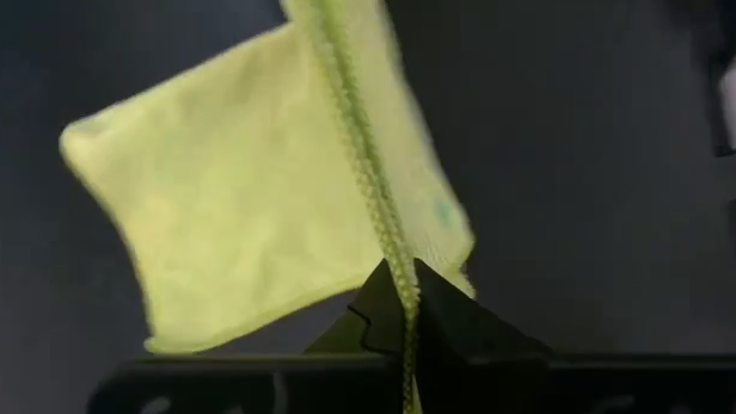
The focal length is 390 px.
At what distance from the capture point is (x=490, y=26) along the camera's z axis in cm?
21.3

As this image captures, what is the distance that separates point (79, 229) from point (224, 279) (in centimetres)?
9.0

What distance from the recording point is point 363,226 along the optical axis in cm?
21.9

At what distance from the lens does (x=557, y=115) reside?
8.41 inches

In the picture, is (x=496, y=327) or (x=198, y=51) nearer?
(x=496, y=327)

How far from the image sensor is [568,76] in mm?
213

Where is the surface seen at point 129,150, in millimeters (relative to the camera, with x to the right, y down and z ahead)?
(-132, -31, 212)

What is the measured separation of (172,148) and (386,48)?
0.131m

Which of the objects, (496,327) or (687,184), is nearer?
(496,327)

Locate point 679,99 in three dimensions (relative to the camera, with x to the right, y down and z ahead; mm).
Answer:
(171, -59, 211)

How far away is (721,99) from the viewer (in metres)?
0.211

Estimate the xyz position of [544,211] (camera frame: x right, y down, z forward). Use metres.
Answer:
(0.099, 0.003, 0.216)

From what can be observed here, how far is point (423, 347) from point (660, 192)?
0.205 meters

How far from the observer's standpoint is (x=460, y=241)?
21.6 cm

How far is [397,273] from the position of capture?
94mm

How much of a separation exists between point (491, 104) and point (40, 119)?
0.841ft

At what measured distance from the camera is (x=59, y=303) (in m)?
0.222

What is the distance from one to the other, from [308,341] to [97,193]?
0.480ft

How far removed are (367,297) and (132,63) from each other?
0.712 feet

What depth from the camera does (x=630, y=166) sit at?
21.3cm
